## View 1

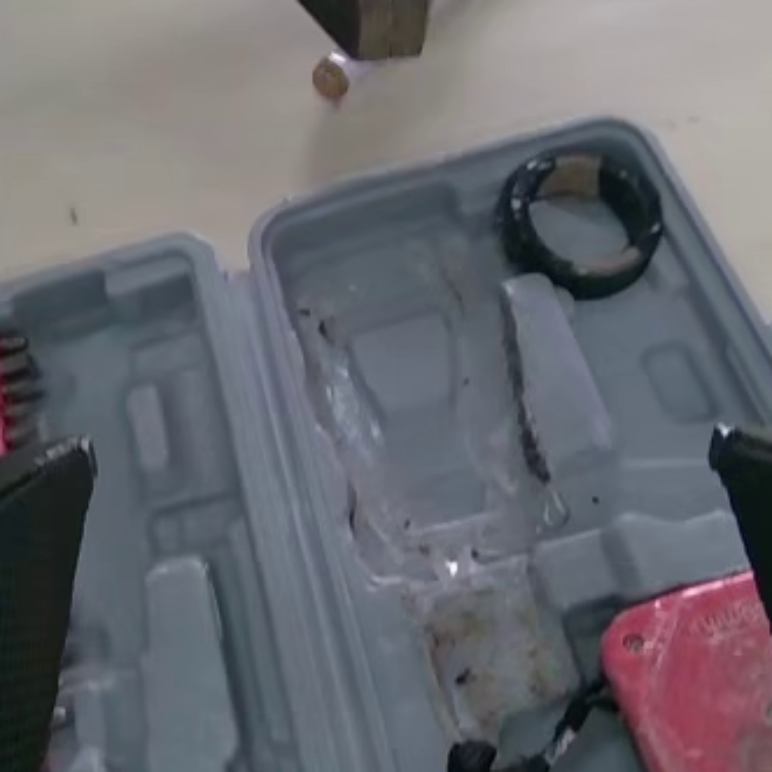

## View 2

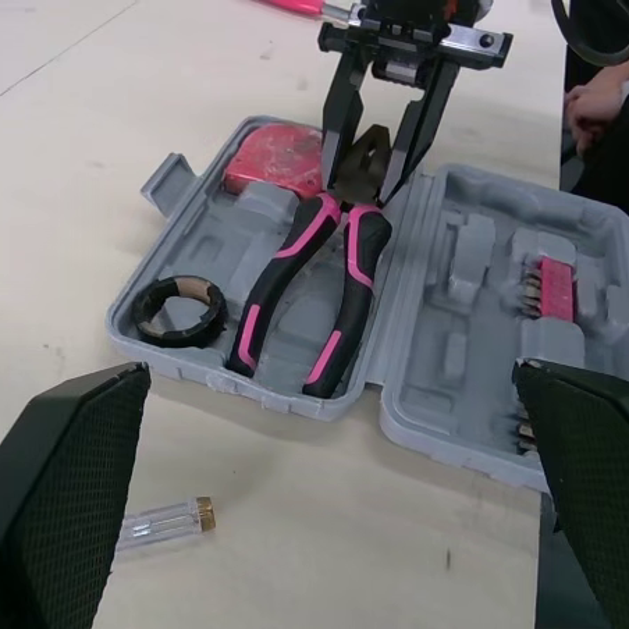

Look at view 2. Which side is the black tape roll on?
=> left
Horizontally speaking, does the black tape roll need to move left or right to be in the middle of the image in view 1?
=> left
